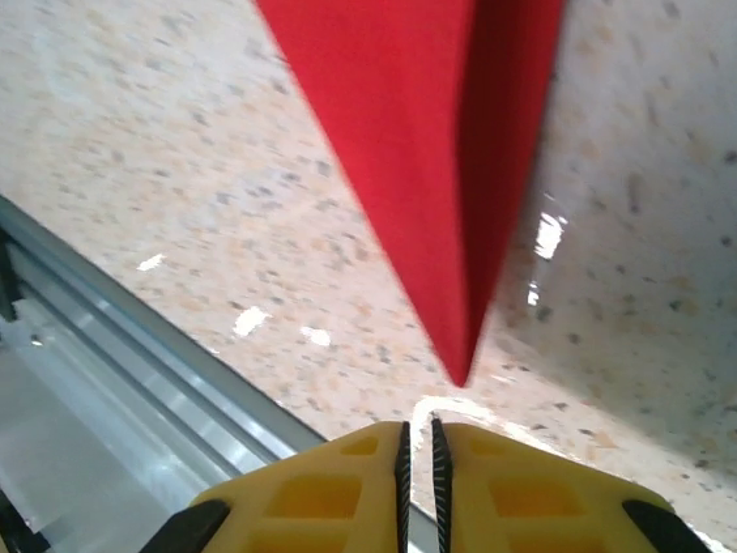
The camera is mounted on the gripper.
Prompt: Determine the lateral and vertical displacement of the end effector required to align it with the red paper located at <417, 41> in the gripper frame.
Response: You'd move 0.001 meters left and 0.066 meters up.

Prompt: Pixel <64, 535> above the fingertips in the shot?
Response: No.

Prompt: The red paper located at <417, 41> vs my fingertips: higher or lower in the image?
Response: The red paper located at <417, 41> is higher in the image.

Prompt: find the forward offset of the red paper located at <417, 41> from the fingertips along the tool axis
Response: That'd be 0.034 meters.

